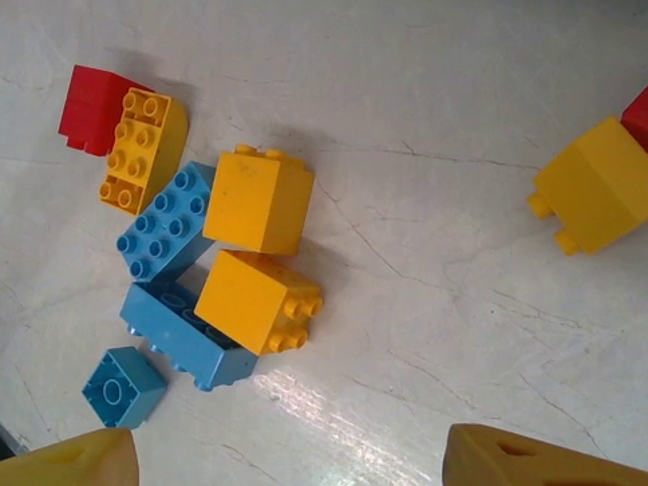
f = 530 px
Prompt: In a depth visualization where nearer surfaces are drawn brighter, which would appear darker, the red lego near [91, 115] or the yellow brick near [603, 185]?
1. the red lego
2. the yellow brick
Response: 1.

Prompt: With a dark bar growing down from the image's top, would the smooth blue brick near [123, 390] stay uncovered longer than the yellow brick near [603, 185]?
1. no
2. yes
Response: 2.

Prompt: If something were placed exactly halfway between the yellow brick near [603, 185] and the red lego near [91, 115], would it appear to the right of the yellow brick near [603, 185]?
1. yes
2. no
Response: 2.

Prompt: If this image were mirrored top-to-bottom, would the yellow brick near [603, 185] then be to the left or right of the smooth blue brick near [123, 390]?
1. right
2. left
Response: 1.

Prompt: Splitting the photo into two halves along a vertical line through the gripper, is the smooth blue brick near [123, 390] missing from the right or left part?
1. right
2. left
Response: 1.

